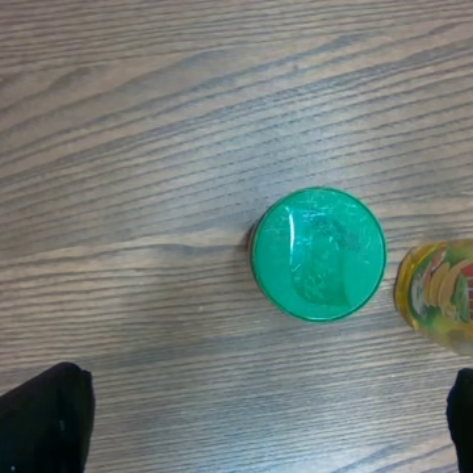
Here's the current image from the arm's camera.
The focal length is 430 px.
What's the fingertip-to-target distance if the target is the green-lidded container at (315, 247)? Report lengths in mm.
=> 116 mm
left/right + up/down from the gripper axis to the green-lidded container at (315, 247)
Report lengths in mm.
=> right by 24 mm and down by 22 mm
